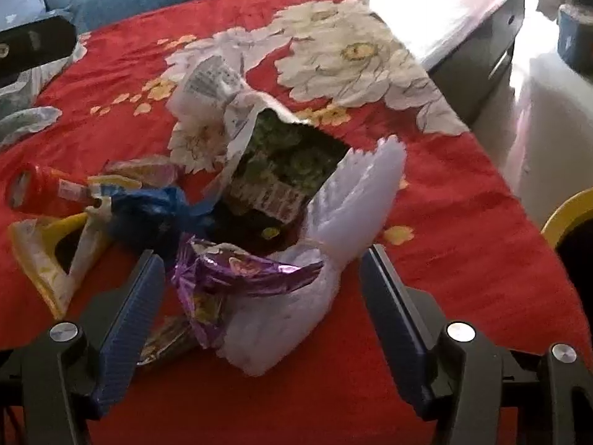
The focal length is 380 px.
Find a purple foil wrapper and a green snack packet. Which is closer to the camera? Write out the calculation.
Purple foil wrapper: at (207, 273), depth: about 15.3 cm
Green snack packet: at (286, 161), depth: about 21.1 cm
Depths: 15.3 < 21.1
Closer to the camera: purple foil wrapper
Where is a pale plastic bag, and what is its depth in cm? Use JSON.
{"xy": [348, 211], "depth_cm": 19.4}
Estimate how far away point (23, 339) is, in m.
0.200
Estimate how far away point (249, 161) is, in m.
0.210
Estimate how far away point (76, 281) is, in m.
0.226
